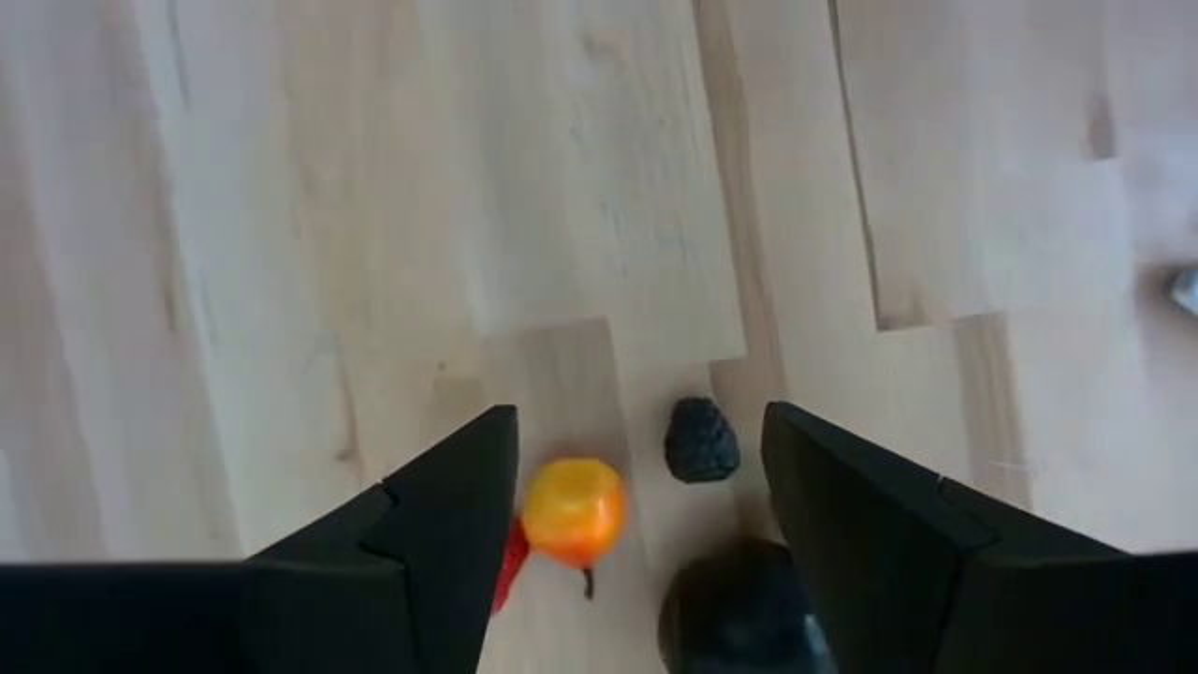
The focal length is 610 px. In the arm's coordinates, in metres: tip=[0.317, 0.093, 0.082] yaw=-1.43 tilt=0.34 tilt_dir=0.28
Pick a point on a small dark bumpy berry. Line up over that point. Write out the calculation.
Small dark bumpy berry: pixel (701, 439)
Spot straight below the gripper: (641, 385)
Offset right in the picture: about 0.019 m
Offset up in the picture: about -0.015 m
Picture right, in the arm's axes = (cos(yaw), sin(yaw)) = (cos(-1.43), sin(-1.43)) = (0.140, -0.990)
Picture up, in the arm's axes = (-sin(yaw), cos(yaw)) = (0.990, 0.140)
Move = offset right * picture right + offset up * picture up = 0.019 * (0.140, -0.990) + (-0.015) * (0.990, 0.140) = (-0.012, -0.021) m
Target = tip + move = (0.317, 0.093) + (-0.012, -0.021) = (0.305, 0.072) m
Length of the move = sqrt((-0.012)^2 + (-0.021)^2) = 0.024 m
Already lined up (within 0.02 m)? 0.024 >= 0.02, so no
